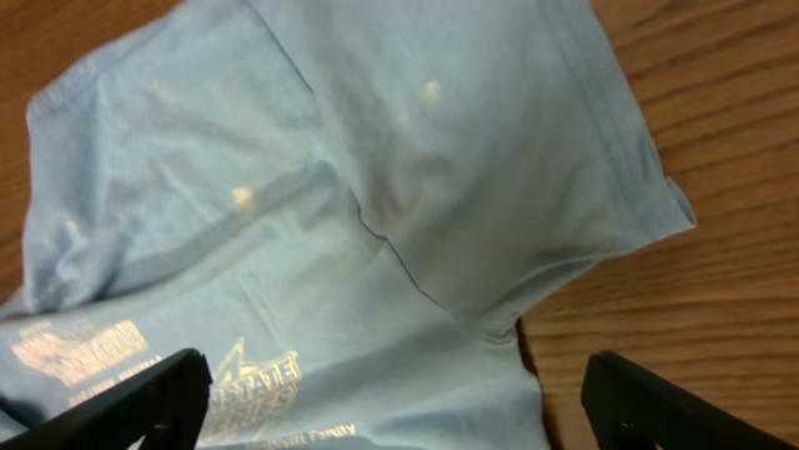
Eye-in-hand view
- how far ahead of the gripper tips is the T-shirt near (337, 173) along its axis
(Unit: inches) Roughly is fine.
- Approximately 4in.
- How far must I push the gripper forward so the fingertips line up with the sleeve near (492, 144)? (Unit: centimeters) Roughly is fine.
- Around 10cm to go.
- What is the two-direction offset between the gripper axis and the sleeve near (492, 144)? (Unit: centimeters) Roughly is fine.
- Go 4cm right and 3cm up.
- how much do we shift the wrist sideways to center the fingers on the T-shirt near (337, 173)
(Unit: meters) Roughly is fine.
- About 0.03m left.
